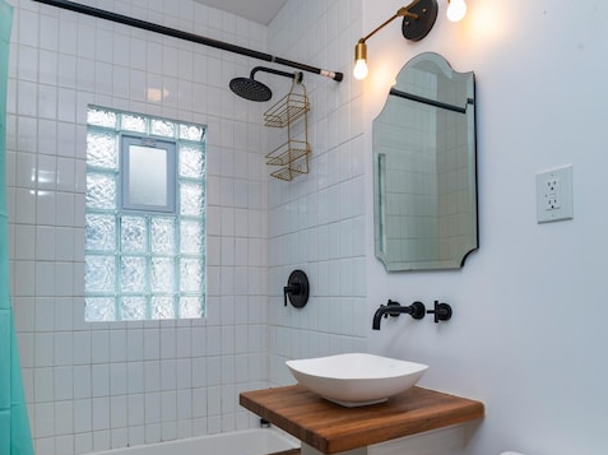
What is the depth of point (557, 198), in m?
1.041
